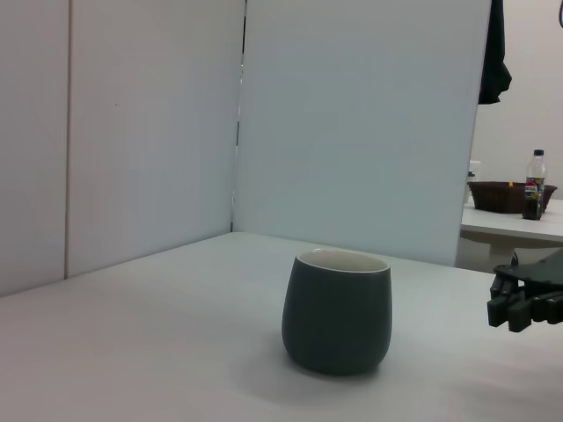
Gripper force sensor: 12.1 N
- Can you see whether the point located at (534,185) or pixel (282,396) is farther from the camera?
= point located at (534,185)
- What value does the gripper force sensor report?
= 12.1 N
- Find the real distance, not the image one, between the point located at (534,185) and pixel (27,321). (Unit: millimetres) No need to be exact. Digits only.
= 1792
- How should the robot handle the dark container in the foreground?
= Grip it gently and keep it upright.
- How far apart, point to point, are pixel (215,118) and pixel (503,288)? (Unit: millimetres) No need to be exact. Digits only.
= 597
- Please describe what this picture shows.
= A dark, rounded cup-like container with a pale interior stands on a white surface enclosed by white panels, with part of a dark mechanical object at the right edge and a counter holding several items in the background.
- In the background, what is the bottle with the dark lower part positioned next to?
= The bottle is next to a brown basket.
